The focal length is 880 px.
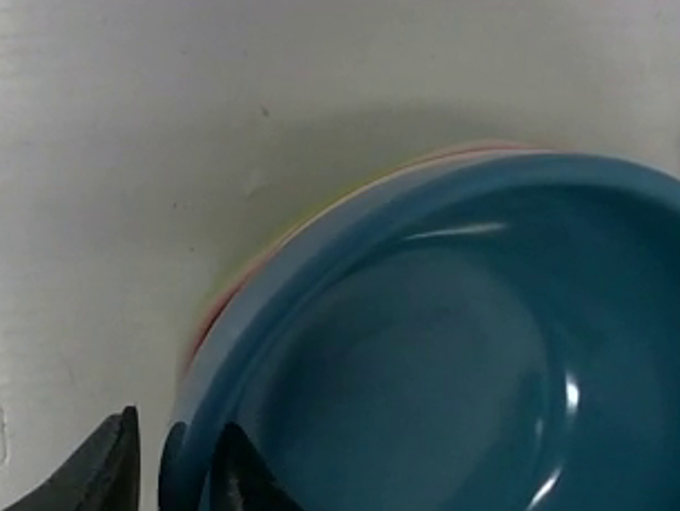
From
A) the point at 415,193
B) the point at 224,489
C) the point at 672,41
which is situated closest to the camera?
the point at 224,489

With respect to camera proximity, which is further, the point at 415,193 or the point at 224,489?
the point at 415,193

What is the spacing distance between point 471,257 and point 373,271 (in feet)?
0.062

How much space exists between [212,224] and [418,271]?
64 millimetres

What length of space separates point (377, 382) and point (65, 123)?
3.65 inches

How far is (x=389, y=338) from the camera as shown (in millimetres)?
174

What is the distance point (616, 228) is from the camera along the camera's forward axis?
0.162 m

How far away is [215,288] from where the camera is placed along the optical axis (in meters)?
0.220

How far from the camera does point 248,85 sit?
20.9 centimetres

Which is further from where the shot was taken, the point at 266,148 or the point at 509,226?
the point at 266,148

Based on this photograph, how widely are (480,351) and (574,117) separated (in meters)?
0.085

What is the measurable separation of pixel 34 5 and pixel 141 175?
44mm

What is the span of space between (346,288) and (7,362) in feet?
0.309

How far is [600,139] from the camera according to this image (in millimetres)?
242

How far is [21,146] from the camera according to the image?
196mm

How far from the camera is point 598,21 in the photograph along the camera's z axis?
23.3 cm

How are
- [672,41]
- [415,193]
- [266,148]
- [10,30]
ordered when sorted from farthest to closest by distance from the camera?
[672,41] > [266,148] > [10,30] > [415,193]

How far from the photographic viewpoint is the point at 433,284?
17.3 cm

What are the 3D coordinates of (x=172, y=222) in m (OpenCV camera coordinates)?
(-0.041, -0.008, 0.212)

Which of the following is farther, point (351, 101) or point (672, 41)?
point (672, 41)

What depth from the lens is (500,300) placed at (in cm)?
17.6

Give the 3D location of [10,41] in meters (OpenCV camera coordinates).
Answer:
(-0.073, -0.048, 0.190)

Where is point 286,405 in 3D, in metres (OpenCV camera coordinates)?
(-0.011, 0.029, 0.171)
